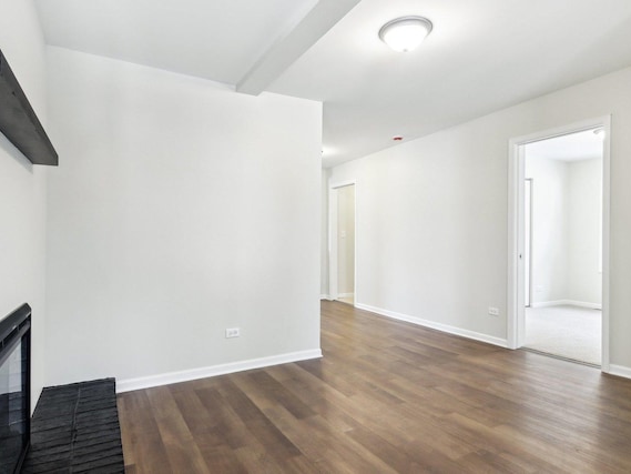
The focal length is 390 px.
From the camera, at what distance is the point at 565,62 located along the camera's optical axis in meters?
3.17

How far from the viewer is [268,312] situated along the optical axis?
3.74m

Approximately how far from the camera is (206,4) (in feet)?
7.78

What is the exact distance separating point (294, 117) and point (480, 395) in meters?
2.96

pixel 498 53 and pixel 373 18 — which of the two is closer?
pixel 373 18

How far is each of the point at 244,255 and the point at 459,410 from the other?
2.15 metres

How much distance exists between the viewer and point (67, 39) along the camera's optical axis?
9.14 feet

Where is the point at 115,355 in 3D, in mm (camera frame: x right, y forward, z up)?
(-1565, 3065, -930)

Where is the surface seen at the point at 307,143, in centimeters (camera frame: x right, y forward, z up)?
(-8, 397, 95)

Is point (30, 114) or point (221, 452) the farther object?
point (221, 452)

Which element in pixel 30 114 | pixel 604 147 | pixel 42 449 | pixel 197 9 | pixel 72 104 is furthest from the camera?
pixel 604 147

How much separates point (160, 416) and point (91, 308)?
1.01 metres

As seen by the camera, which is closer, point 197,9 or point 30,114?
point 30,114

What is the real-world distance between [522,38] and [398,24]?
0.95m

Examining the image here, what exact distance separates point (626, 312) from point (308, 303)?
2.81m

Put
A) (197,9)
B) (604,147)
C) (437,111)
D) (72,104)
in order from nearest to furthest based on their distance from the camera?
(197,9) < (72,104) < (604,147) < (437,111)

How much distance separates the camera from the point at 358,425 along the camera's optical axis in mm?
2493

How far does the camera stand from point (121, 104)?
122 inches

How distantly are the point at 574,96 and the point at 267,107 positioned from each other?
2.90 metres

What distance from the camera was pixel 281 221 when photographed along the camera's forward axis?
12.5ft

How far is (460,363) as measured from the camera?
12.2ft

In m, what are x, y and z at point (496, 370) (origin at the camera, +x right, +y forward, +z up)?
(1.64, 3.53, -1.21)

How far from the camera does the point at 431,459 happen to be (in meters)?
2.10
